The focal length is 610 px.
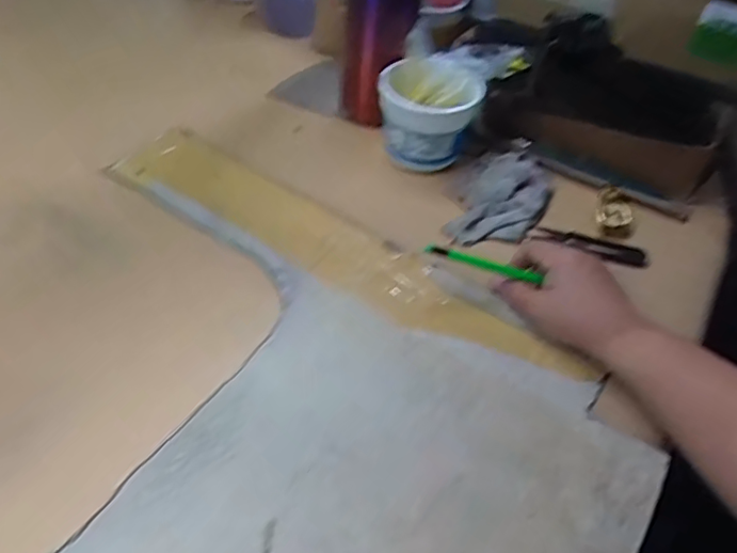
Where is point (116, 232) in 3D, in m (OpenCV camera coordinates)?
(-0.211, -0.037, 0.504)

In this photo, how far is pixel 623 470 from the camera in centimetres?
38.9

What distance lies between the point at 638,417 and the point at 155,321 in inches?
13.57

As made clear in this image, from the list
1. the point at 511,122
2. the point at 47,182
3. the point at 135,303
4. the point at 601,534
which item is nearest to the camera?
the point at 601,534

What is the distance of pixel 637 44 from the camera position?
2.185 feet

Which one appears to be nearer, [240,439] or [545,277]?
[240,439]

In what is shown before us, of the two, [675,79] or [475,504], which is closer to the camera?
[475,504]

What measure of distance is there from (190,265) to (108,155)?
177 mm

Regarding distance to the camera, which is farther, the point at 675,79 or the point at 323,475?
the point at 675,79

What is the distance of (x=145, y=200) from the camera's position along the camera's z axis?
534 mm

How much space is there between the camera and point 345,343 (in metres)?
0.442

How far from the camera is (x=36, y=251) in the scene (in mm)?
481

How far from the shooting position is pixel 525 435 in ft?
1.314

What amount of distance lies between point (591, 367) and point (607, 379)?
0.013 metres

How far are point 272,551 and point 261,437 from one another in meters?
0.072

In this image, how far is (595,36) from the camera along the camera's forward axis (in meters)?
0.602

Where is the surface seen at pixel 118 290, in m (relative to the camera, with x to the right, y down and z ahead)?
(-0.188, 0.011, 0.454)

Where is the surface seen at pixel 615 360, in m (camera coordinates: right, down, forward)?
(0.167, 0.057, 0.413)

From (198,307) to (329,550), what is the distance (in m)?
0.199

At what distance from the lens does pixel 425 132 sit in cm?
55.9

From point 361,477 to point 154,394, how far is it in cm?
14.7

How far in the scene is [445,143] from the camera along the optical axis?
566mm

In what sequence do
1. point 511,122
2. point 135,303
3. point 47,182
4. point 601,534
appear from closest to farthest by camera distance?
point 601,534, point 135,303, point 47,182, point 511,122
